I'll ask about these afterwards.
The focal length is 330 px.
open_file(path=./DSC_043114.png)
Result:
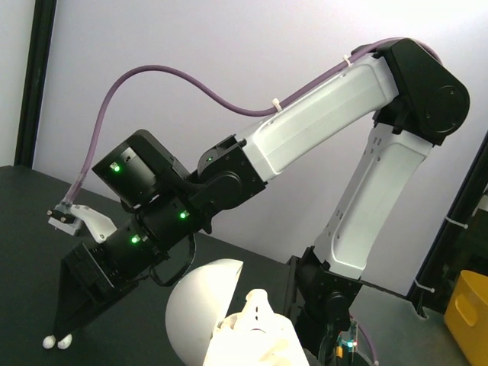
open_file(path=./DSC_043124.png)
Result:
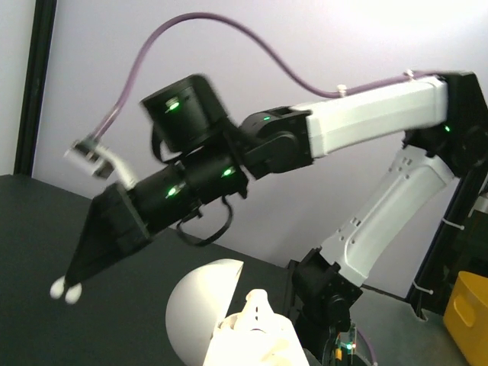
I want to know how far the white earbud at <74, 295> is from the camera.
336 mm
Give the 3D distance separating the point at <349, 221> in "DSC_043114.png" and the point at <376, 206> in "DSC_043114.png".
36 mm
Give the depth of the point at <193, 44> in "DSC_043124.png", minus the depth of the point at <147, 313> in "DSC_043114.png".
264 mm
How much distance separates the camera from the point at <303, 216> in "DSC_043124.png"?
752 mm
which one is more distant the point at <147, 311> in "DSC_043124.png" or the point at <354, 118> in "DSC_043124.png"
the point at <147, 311> in "DSC_043124.png"
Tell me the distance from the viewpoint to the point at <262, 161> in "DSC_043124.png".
329 mm
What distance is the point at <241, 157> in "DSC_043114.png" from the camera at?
346 mm
